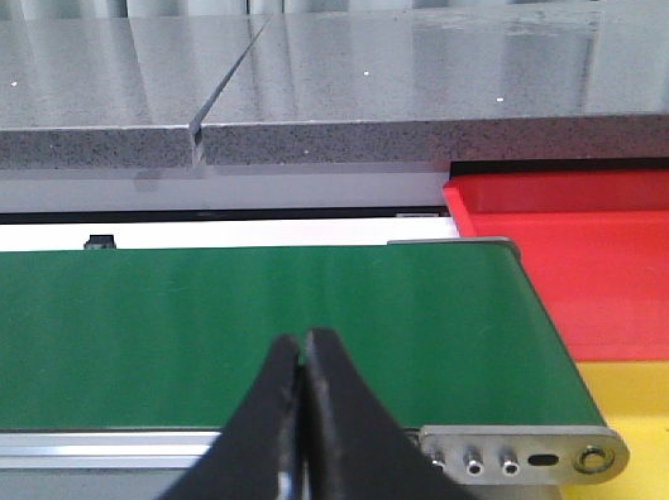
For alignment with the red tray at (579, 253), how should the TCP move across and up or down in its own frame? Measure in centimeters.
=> 21.6 cm to the right / 13.3 cm down
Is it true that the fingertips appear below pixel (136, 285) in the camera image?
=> yes
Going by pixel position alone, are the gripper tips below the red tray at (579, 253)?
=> yes
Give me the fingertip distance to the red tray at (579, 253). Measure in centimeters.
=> 43.7 cm
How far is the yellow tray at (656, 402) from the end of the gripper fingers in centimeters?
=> 29.7 cm
